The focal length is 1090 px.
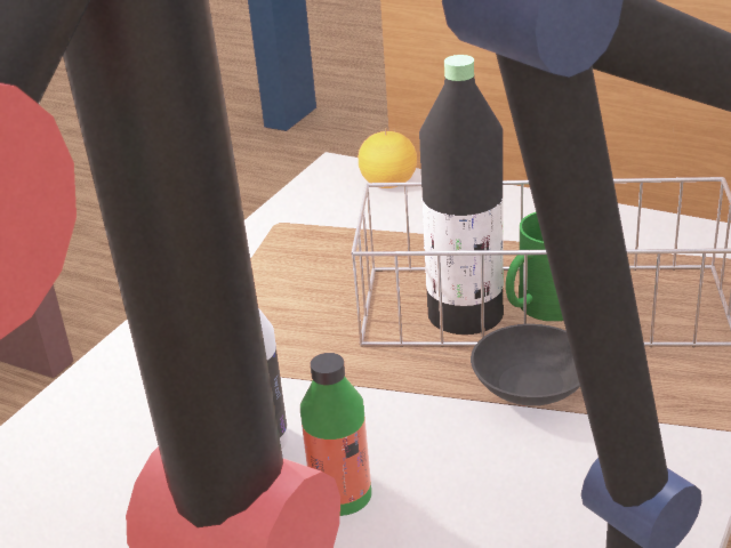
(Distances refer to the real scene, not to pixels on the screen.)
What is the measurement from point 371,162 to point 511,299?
373mm

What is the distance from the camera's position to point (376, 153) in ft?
4.926

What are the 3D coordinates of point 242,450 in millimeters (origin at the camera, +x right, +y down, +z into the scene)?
(-81, 116, 719)

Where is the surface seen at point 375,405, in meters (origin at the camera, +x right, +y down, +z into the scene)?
(0.010, 0.138, 1.142)

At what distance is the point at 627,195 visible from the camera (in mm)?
1714

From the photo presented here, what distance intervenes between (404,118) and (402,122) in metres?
0.010

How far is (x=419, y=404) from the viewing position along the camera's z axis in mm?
1139

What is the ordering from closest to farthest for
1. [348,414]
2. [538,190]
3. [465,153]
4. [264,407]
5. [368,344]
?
[538,190] → [264,407] → [348,414] → [465,153] → [368,344]

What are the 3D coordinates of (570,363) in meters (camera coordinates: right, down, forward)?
(0.217, 0.095, 1.155)

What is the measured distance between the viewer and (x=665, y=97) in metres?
1.602

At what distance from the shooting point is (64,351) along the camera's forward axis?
2.380 meters

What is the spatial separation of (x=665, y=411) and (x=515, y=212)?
43.8 cm

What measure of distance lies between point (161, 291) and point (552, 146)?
24.3cm

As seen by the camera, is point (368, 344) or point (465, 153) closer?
point (465, 153)

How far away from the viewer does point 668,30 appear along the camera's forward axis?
584 mm

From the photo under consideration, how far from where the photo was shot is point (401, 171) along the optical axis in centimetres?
150.8

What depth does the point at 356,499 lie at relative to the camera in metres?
1.006

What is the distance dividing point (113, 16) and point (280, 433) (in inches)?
24.03

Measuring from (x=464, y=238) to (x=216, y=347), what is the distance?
0.543m

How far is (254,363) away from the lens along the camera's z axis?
70.0 cm

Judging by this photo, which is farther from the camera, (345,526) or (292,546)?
(345,526)

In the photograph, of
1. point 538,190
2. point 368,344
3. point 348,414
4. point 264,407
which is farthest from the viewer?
point 368,344
